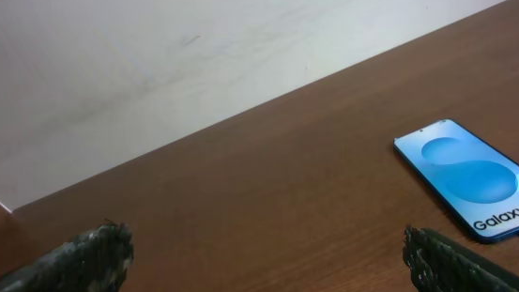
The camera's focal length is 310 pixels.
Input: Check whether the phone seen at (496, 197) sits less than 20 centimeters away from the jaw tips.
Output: No
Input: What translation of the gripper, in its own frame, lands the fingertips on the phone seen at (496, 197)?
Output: Right 19.1 centimeters, then down 9.0 centimeters, then forward 13.7 centimeters
